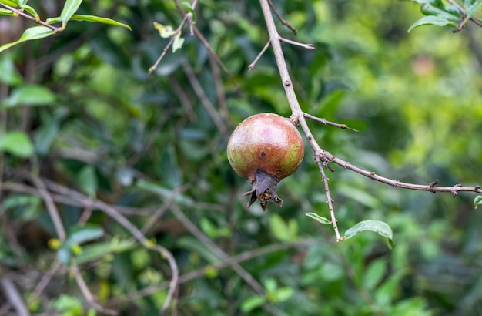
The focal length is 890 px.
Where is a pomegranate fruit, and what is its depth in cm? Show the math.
Pixel: (265, 154)
Endpoints: (262, 209), (269, 113)
Apparent size = √((269 − 262)² + (209 − 113)²) = 96 px
True size ≈ 4.9 cm
Depth = focal length × true size / apparent size = 890 × 4.9 / 96 = 45.4 cm
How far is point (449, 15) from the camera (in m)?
0.53
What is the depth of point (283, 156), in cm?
45.0
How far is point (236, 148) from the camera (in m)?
0.46
